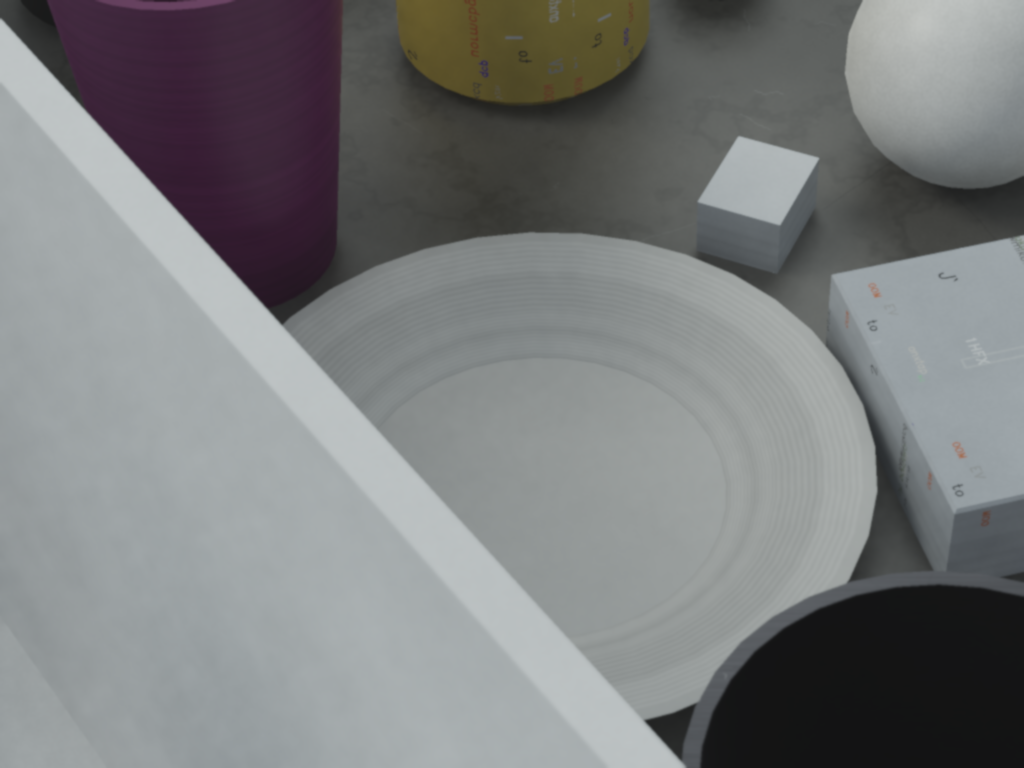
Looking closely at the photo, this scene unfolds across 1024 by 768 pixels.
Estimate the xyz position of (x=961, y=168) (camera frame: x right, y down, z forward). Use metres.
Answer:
(0.118, -0.056, 0.629)

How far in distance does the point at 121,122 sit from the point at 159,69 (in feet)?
0.09

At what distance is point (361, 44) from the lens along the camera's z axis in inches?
28.07

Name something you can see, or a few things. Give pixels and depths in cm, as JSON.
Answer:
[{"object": "block", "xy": [757, 204], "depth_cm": 63.1}]

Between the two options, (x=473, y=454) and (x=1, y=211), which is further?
(x=473, y=454)

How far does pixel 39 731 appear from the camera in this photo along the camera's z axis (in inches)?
21.19

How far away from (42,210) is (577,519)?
0.770ft

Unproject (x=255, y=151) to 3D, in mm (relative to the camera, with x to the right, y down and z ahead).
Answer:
(-63, -57, 590)

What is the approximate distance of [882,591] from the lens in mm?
418

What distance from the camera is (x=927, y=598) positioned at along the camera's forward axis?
42.0 cm

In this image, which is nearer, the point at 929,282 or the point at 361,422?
the point at 361,422

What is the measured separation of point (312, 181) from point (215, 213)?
0.03m

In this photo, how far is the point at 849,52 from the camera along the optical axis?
0.64 m

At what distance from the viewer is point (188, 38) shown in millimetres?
556

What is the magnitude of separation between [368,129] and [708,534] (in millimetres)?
180

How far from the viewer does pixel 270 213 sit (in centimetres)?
60.9

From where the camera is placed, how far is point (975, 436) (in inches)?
21.90
